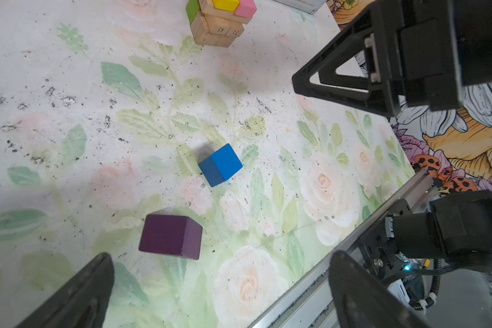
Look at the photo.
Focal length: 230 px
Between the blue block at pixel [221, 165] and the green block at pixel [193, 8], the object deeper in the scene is the green block.
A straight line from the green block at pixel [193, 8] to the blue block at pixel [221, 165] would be 217 mm long.
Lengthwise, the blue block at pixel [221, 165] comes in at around 41 mm.
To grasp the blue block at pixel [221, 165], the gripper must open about 29 mm.
